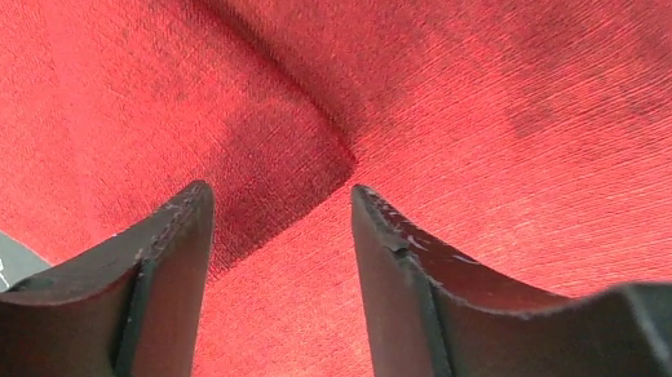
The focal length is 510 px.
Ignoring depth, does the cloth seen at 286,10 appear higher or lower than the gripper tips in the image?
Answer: higher
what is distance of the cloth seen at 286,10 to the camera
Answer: 15.1 cm
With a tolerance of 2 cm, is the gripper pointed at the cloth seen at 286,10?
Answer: nope
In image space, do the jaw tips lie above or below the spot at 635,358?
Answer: above
